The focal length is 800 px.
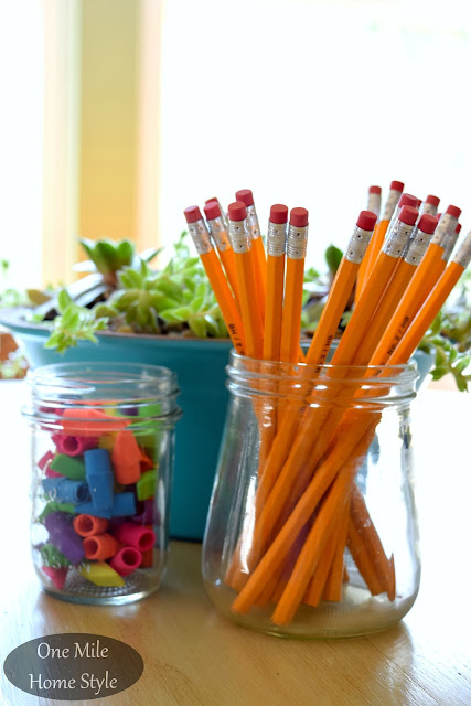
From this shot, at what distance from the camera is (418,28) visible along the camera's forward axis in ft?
10.4

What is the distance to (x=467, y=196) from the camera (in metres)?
3.26

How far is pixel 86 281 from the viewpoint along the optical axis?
0.65m

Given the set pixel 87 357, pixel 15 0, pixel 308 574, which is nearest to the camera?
pixel 308 574

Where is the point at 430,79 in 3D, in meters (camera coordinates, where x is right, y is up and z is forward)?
(0.78, 1.10, 3.21)

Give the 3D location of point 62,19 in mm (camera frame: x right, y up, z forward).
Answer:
(-624, 1202, 2881)

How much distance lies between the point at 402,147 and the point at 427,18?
50 cm

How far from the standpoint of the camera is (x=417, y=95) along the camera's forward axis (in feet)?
10.5

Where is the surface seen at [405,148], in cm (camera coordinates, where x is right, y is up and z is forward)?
(69, 83, 325)

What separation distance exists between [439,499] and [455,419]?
36 centimetres

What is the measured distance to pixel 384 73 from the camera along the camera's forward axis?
319 centimetres

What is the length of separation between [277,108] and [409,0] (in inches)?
25.6

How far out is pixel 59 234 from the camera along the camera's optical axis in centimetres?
297

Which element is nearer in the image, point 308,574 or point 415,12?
point 308,574

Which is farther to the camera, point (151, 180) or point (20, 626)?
point (151, 180)

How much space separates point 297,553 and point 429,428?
2.15 ft

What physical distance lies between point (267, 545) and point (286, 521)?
2 centimetres

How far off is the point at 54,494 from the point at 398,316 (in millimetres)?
226

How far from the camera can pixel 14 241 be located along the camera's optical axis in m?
3.03

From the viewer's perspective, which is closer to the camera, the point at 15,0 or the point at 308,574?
the point at 308,574

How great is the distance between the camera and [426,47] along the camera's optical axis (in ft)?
10.5

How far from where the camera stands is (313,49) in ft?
10.3

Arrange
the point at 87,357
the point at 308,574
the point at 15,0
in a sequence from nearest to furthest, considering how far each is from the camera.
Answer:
1. the point at 308,574
2. the point at 87,357
3. the point at 15,0
